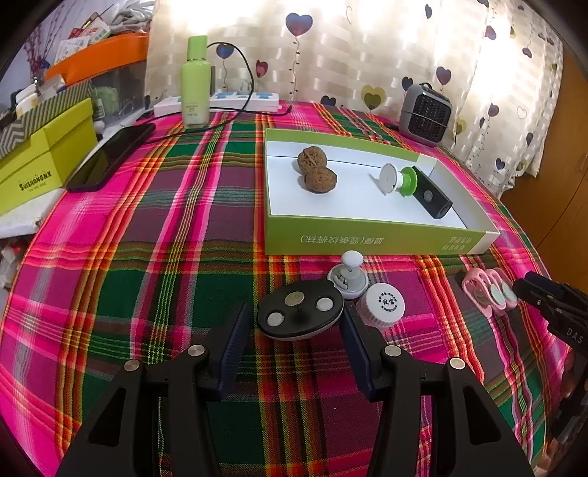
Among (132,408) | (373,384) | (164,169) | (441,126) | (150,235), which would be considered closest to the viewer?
(132,408)

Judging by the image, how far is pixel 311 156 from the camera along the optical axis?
0.668ft

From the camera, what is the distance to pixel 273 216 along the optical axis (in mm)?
123

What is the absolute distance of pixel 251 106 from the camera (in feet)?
1.16

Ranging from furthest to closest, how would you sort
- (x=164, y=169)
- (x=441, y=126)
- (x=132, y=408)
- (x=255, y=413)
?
(x=441, y=126) → (x=164, y=169) → (x=255, y=413) → (x=132, y=408)

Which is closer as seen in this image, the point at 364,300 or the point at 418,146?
the point at 364,300

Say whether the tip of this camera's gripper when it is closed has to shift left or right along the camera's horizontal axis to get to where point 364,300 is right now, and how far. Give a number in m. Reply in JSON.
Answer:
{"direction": "right", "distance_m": 0.040}

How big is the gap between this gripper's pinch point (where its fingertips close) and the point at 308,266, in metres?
0.03

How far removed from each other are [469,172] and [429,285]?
0.41 meters

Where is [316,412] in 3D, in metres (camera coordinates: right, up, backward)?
(0.011, -0.082, -0.092)

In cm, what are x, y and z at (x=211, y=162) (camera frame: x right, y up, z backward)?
(-8.9, 9.4, -22.0)

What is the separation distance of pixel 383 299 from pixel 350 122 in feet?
1.30

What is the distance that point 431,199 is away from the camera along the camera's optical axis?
0.21 m

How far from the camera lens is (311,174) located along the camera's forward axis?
18.9 centimetres

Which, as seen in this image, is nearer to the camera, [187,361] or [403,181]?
[187,361]

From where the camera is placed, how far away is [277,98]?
360mm

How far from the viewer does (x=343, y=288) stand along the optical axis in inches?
5.04

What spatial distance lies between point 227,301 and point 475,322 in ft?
0.62

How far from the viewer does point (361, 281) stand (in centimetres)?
13.2

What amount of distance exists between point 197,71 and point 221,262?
0.930ft

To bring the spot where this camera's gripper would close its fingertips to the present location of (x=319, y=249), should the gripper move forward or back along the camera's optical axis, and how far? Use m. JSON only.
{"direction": "forward", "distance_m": 0.019}

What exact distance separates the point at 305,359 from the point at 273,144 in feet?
0.69

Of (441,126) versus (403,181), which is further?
(441,126)

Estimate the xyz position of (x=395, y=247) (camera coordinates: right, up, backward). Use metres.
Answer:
(0.076, 0.002, -0.157)

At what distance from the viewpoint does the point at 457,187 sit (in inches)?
8.82

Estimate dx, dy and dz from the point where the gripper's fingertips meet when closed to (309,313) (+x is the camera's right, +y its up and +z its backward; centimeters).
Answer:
(0.8, 0.4, 2.4)

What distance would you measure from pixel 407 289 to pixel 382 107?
1.872 feet
